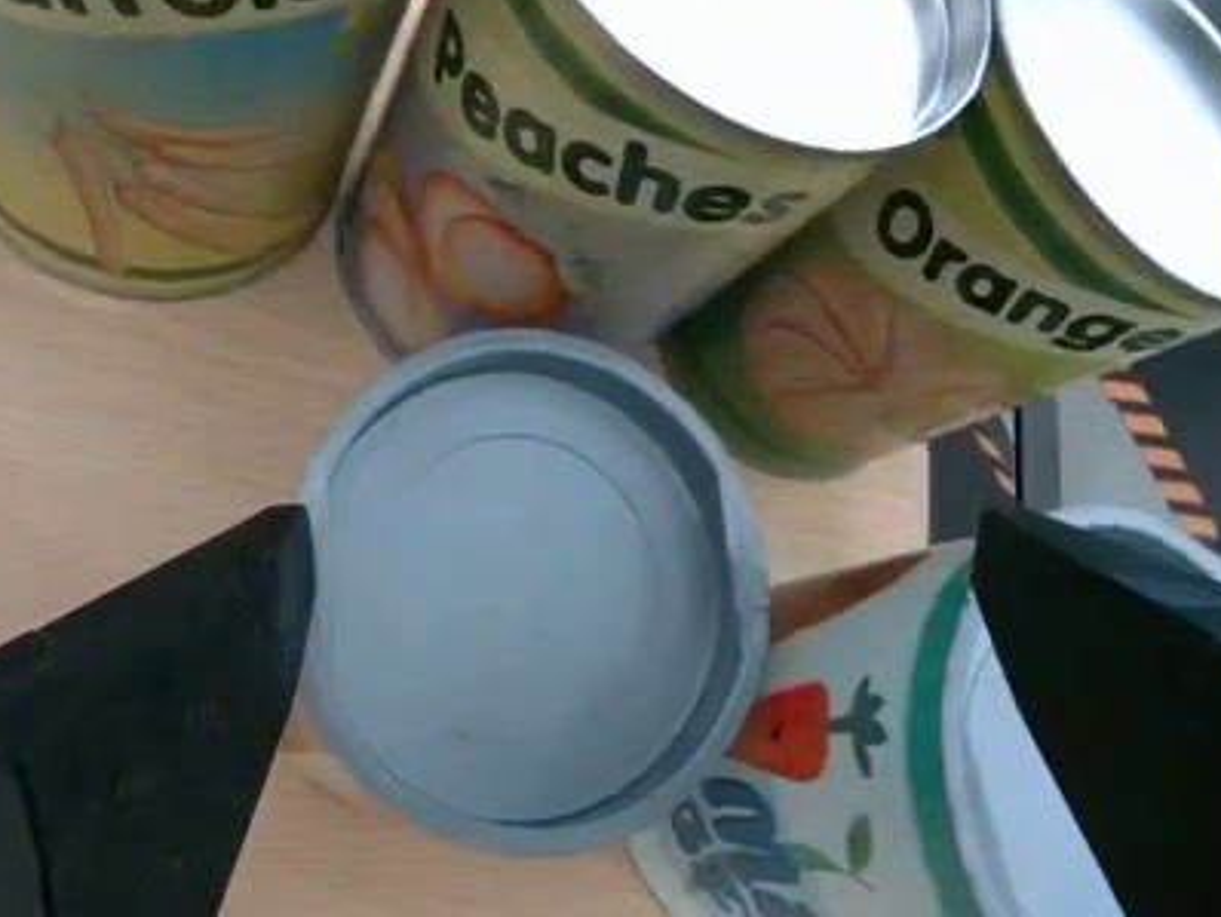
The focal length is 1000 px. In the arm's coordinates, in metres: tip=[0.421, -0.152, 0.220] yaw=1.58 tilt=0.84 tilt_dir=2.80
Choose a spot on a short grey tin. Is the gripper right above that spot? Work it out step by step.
Short grey tin: pixel (526, 565)
Going straight down, the gripper lands at: (579, 583)
Offset right in the picture ~ -0.007 m
Offset up in the picture ~ 0.002 m
Picture right, in the arm's axes = (cos(yaw), sin(yaw)) = (cos(1.58), sin(1.58)) = (-0.009, 1.000)
Picture up, in the arm's axes = (-sin(yaw), cos(yaw)) = (-1.000, -0.009)
Move = offset right * picture right + offset up * picture up = -0.007 * (-0.009, 1.000) + 0.002 * (-1.000, -0.009) = (-0.002, -0.007) m
Goal = tip + move = (0.421, -0.152) + (-0.002, -0.007) = (0.419, -0.159) m
Distance to move = sqrt((-0.002)**2 + (-0.007)**2) = 0.007 m
Lined up (within 0.02 m)? 0.007 < 0.02, so yes
